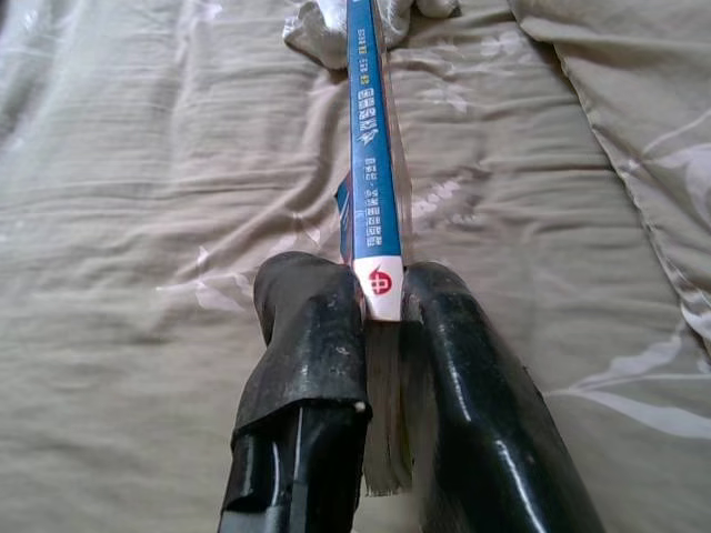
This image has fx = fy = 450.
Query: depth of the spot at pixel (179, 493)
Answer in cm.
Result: approximately 26.9 cm
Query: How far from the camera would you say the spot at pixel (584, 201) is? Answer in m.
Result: approximately 0.361 m
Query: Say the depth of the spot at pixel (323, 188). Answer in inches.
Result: approximately 15.3 in
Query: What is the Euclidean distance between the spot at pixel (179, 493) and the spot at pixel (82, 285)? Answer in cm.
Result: approximately 18.2 cm
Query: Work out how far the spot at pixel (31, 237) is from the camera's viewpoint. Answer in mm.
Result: approximately 377 mm
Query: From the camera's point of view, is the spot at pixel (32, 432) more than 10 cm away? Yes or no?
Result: yes
